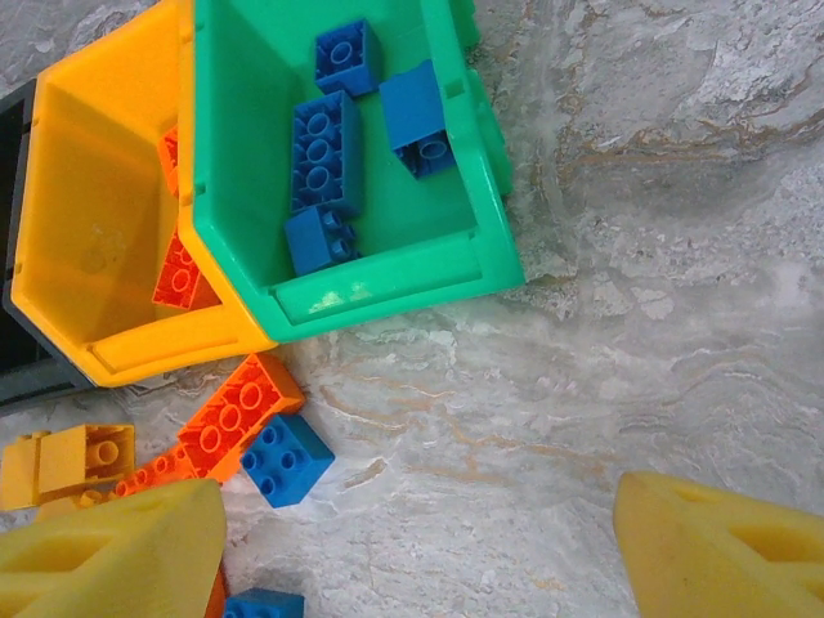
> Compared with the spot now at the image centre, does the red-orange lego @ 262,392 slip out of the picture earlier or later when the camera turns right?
Earlier.
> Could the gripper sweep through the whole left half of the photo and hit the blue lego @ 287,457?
Yes.
